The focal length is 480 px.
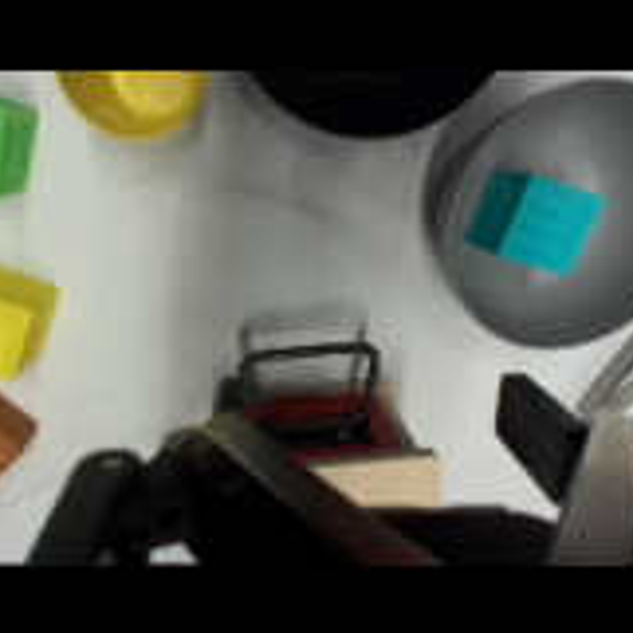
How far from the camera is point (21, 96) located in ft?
1.015

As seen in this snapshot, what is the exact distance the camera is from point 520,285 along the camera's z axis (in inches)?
16.00

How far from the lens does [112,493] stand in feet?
0.291

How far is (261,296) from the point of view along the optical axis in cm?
38.0

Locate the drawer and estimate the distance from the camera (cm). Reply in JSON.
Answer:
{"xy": [312, 414], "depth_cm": 38.6}

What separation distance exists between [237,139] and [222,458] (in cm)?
29.1

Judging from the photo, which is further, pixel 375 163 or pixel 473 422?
pixel 473 422

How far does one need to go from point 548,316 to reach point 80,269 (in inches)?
14.60

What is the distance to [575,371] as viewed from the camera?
45.1cm

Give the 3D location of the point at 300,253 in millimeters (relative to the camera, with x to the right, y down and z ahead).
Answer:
(-13, -49, 374)

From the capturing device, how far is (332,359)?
0.407 meters

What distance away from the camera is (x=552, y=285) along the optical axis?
0.410 meters

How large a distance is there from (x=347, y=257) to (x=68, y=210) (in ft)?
0.699

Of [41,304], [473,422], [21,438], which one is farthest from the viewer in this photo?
[473,422]

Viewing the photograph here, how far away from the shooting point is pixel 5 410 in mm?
361

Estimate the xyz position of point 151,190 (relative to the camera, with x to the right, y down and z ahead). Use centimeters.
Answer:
(-12.1, -9.3, 34.1)

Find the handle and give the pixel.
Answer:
(308, 363)

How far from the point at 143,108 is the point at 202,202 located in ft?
0.241

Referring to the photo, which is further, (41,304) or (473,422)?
(473,422)
